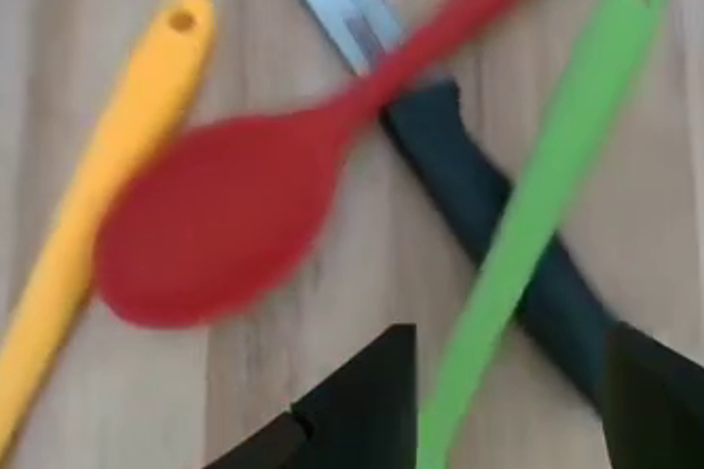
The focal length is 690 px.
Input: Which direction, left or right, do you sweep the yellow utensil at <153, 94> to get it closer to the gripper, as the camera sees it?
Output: right
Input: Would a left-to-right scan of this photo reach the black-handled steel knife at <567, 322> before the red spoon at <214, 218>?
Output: no
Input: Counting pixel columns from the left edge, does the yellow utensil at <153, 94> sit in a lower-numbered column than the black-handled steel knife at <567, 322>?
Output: yes
